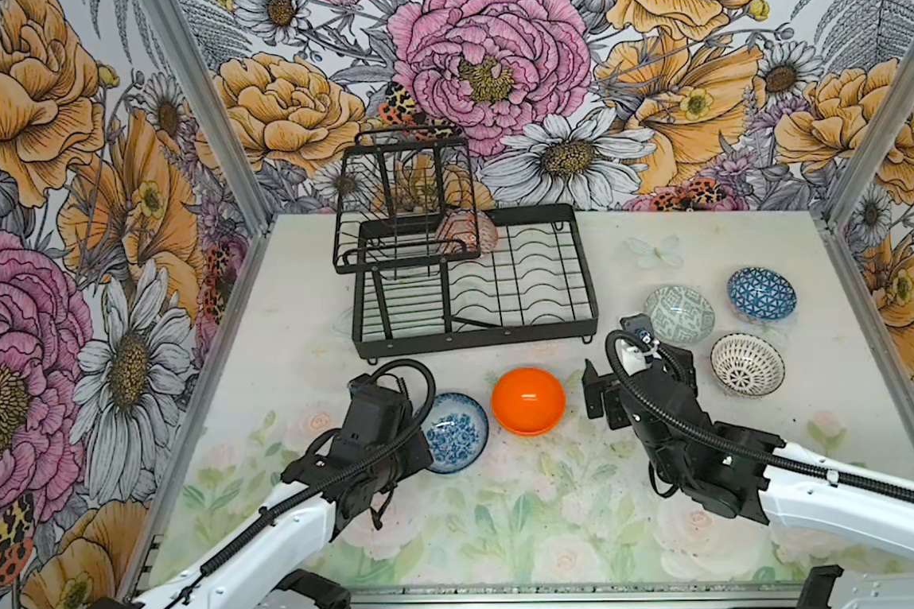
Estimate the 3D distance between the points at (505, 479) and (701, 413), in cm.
38.5
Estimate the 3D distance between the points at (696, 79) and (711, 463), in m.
0.700
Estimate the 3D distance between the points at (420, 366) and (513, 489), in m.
0.257
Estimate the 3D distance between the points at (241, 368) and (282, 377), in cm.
7.4
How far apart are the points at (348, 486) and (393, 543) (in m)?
0.270
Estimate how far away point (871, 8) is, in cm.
95.2
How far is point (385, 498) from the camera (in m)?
0.757
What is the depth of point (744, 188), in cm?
123.6
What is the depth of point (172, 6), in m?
0.916
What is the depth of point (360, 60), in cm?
101.3
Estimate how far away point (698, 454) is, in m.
0.607
